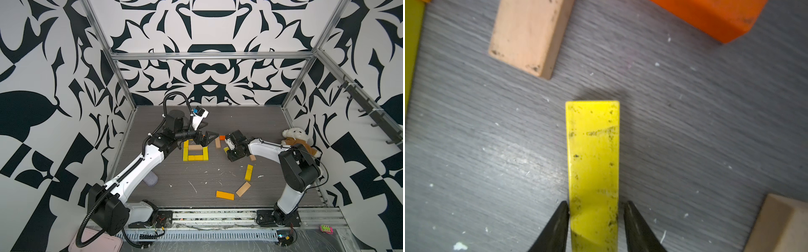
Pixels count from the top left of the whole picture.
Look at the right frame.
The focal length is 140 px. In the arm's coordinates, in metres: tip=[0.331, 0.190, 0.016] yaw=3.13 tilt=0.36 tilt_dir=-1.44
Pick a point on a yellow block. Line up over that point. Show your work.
Yellow block: pixel (592, 153)
Spot straight below the gripper: (600, 207)
Error right in the picture ≈ -0.003 m
Error up in the picture ≈ 0.040 m
Picture right, in the arm's axes = (cos(yaw), sin(yaw)) = (cos(3.13), sin(3.13)) = (-1.000, 0.012)
Picture up, in the arm's axes = (-sin(yaw), cos(yaw)) = (-0.012, -1.000)
Move = error right × picture right + error up × picture up = -0.003 × (-1.000, 0.012) + 0.040 × (-0.012, -1.000) = (0.003, -0.040) m
Target = tip + move = (0.331, 0.190) + (0.003, -0.040) = (0.334, 0.150) m
Length of the move = √(0.003² + (-0.040)²) = 0.040 m
Lined up already (within 0.02 m)? 0.040 ≥ 0.02, so no
